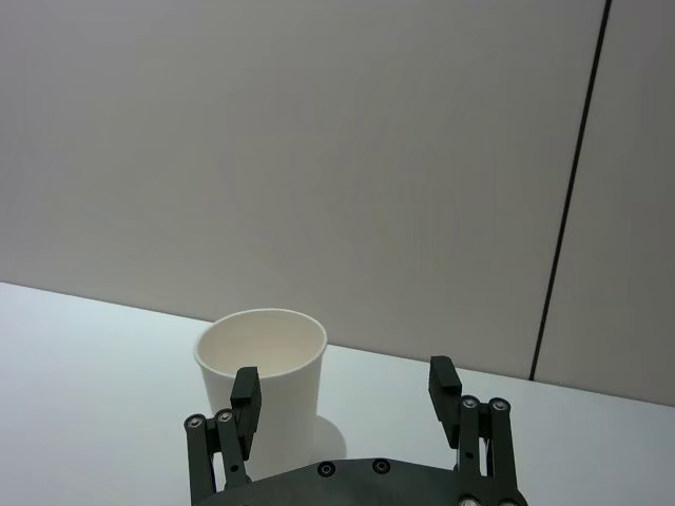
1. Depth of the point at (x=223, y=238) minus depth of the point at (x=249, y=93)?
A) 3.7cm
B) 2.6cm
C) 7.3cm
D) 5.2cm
C
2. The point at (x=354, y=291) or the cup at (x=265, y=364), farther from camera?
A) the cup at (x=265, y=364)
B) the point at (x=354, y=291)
B
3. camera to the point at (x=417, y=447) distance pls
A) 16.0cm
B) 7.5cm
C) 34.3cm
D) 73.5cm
C
